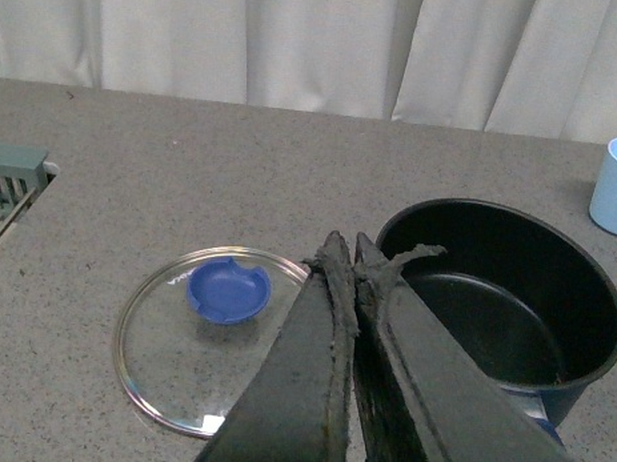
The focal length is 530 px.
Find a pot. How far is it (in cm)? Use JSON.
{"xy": [529, 305], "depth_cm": 43.9}
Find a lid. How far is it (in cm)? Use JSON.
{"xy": [183, 365], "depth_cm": 38.5}
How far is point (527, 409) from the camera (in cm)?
29.4
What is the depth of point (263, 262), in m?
0.477
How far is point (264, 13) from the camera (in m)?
0.661
